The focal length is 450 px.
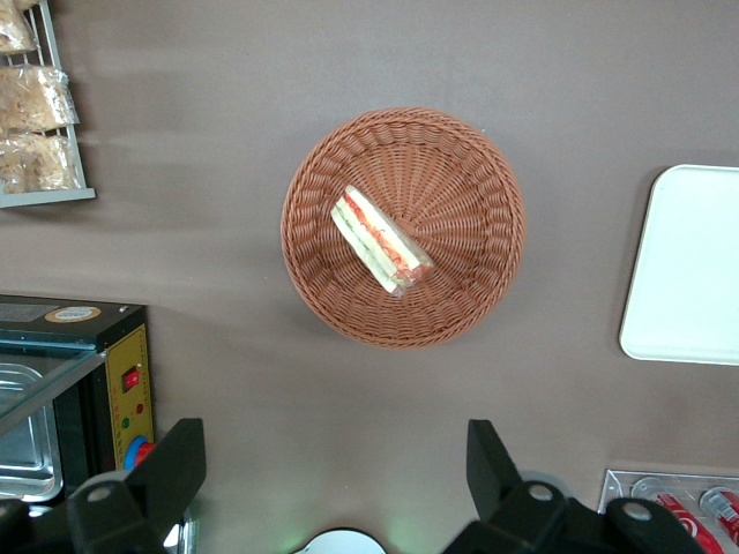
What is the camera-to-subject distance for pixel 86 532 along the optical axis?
9.1 cm

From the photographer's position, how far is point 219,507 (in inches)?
28.27

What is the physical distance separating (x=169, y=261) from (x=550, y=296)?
52.5 centimetres

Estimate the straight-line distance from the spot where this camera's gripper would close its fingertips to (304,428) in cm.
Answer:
54.8

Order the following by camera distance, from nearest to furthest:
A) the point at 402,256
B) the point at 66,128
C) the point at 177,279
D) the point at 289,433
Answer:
the point at 402,256
the point at 66,128
the point at 177,279
the point at 289,433

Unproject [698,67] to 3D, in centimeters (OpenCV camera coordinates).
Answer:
(38.9, -25.8, 53.3)

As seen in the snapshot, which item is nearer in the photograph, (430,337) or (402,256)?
(402,256)

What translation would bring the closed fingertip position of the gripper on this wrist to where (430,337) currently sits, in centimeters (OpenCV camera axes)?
(8.6, 1.8, 41.5)

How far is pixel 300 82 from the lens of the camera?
54.9 cm

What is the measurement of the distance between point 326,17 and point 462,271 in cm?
35.2

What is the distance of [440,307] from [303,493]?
1.245ft

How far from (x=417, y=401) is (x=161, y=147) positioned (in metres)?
0.493

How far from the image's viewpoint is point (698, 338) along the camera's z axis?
0.622 m

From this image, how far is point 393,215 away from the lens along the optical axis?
0.566 metres

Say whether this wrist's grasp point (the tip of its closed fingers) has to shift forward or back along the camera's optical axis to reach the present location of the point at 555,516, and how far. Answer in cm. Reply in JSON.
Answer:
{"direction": "back", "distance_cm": 6.8}

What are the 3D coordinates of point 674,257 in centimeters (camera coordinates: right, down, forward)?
(40.3, -3.3, 59.3)

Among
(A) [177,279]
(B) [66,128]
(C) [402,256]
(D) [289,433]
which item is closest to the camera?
(C) [402,256]

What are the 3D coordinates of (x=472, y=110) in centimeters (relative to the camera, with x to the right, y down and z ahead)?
(12.4, -21.4, 55.3)

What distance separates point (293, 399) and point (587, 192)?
19.59 inches

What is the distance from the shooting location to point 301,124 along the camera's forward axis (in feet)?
1.844

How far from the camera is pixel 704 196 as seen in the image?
1.874 feet

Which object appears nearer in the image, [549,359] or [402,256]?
[402,256]

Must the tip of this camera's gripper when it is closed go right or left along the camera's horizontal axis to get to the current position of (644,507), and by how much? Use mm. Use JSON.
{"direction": "right", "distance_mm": 70}

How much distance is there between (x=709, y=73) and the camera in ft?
1.754

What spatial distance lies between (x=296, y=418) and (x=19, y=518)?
59.5 cm

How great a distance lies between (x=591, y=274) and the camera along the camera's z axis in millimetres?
603
